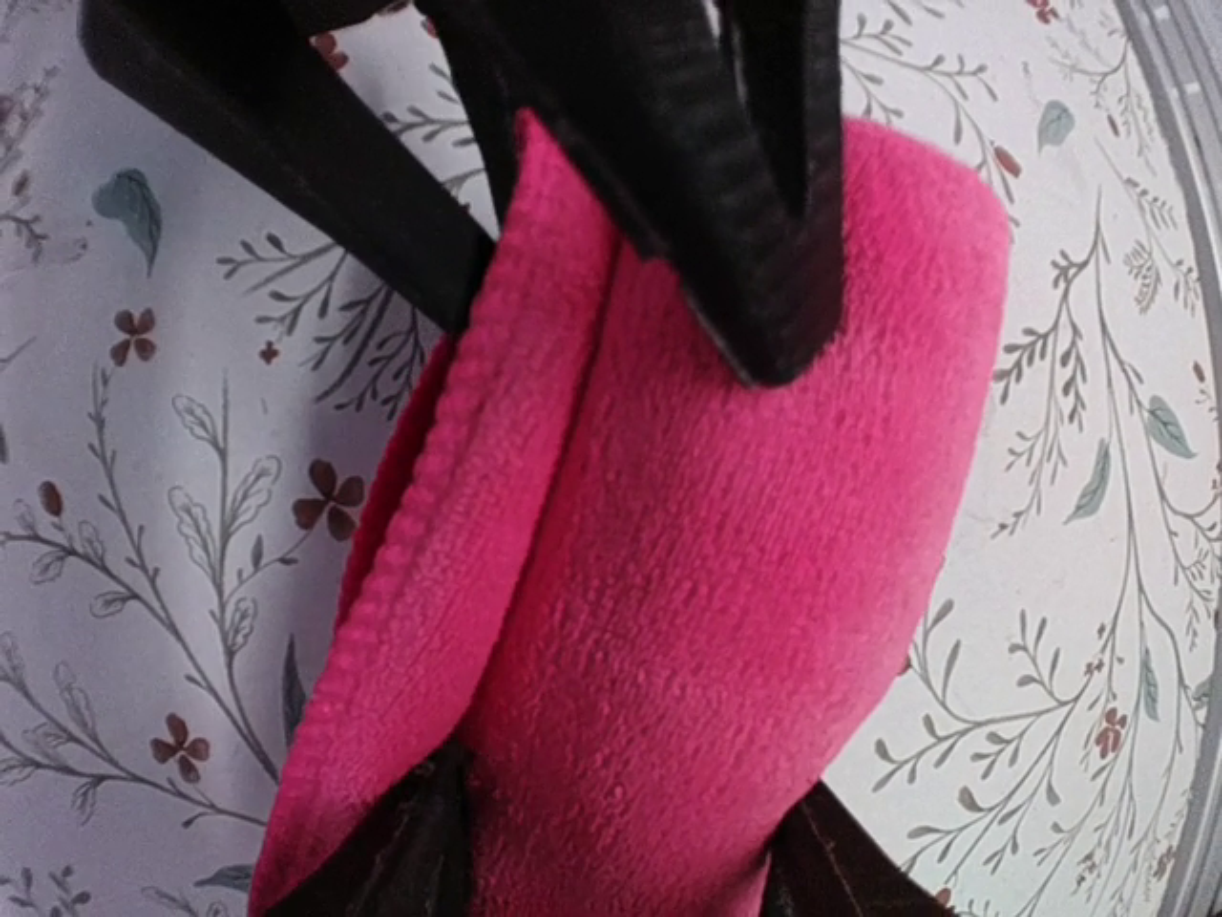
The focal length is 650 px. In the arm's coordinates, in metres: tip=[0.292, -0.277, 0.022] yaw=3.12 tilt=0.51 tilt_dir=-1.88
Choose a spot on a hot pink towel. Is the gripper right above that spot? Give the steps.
Hot pink towel: pixel (652, 577)
Spot straight below the gripper: (608, 778)
Gap right in the picture ~ 0.000 m
Gap up in the picture ~ 0.037 m
Picture right, in the arm's axes = (cos(yaw), sin(yaw)) = (cos(3.12), sin(3.12)) = (-1.000, 0.022)
Picture up, in the arm's axes = (-sin(yaw), cos(yaw)) = (-0.022, -1.000)
Move = gap right * picture right + gap up * picture up = 0.000 * (-1.000, 0.022) + 0.037 * (-0.022, -1.000) = (-0.001, -0.037) m
New position = tip + move = (0.292, -0.277) + (-0.001, -0.037) = (0.291, -0.314) m
Distance to move = sqrt((-0.001)**2 + (-0.037)**2) = 0.037 m
Lined up (within 0.02 m)? 0.037 >= 0.02, so no
